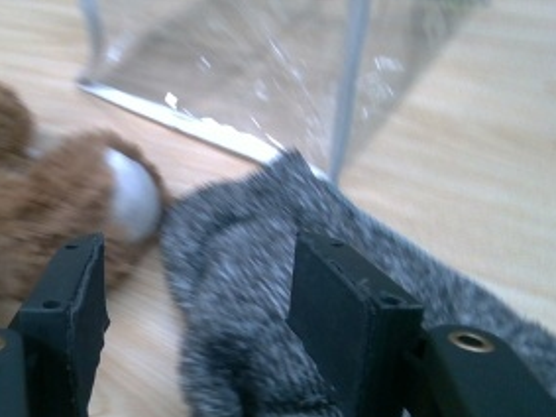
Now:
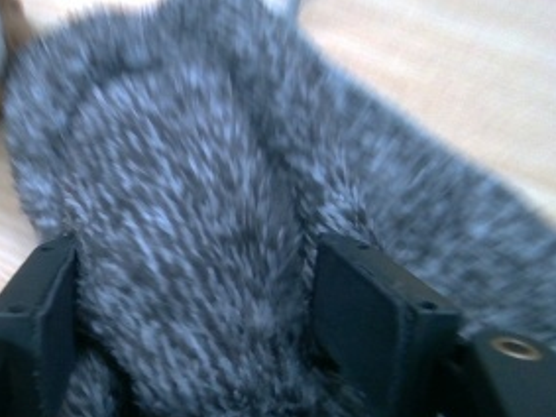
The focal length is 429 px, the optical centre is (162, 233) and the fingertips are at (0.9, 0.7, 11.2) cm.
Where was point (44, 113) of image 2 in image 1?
[185, 243]
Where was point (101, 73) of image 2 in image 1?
[220, 221]
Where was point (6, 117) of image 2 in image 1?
[162, 246]
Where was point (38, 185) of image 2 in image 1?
[182, 284]
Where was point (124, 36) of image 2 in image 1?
[233, 200]
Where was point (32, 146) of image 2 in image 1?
[178, 262]
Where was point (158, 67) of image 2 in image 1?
[253, 218]
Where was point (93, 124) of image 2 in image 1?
[214, 250]
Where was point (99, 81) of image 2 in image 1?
[219, 226]
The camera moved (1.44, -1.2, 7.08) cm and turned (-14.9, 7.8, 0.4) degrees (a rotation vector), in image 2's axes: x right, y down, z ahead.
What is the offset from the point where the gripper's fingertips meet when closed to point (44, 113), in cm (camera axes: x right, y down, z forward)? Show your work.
Match in image 1: (185, 243)
Lens distortion: small
Corrected for the turn = (185, 243) rotated by (14.9, -7.8, -0.4) degrees = (126, 129)
Disparity in x = 126 - 44 = 82 px
Pixels from centre = 126 - 162 = -36 px
Depth = (focal length · move right - pixels from centre · move ahead) / disparity = (429 · 1.44 - (-36) · 7.08) / 82 = (617.76 - (-254.88)) / 82 = 872.64 / 82 = 10.6 cm
Right of the camera = (x - centre x) · depth / focal length = (44 - 162) · 10.6 / 429 = -2.9 cm
Down from the camera = (y - centre y) · depth / focal length = (113 - 233) · 10.6 / 429 = -3.0 cm
From the fingertips = (right, down, depth) - fingertips = (-2.9, -3.0, 10.6) - (0.9, 0.7, 11.2) = (-3.8, -3.7, -0.6) cm
Between the fingers? no
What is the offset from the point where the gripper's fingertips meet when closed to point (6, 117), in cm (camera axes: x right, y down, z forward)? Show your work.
Match in image 1: (162, 246)
Lens distortion: small
Corrected for the turn = (162, 246) rotated by (14.9, -7.8, -0.4) degrees = (102, 132)
Disparity in x = 102 - 6 = 96 px
Pixels from centre = 102 - 162 = -60 px
Depth = (focal length · move right - pixels from centre · move ahead) / disparity = (429 · 1.44 - (-60) · 7.08) / 96 = (617.76 - (-424.8)) / 96 = 1042.56 / 96 = 10.9 cm
Right of the camera = (x - centre x) · depth / focal length = (6 - 162) · 10.9 / 429 = -4.0 cm
Down from the camera = (y - centre y) · depth / focal length = (117 - 233) · 10.9 / 429 = -2.9 cm
From the fingertips = (right, down, depth) - fingertips = (-4.0, -2.9, 10.9) - (0.9, 0.7, 11.2) = (-4.9, -3.6, -0.3) cm
Between the fingers? no
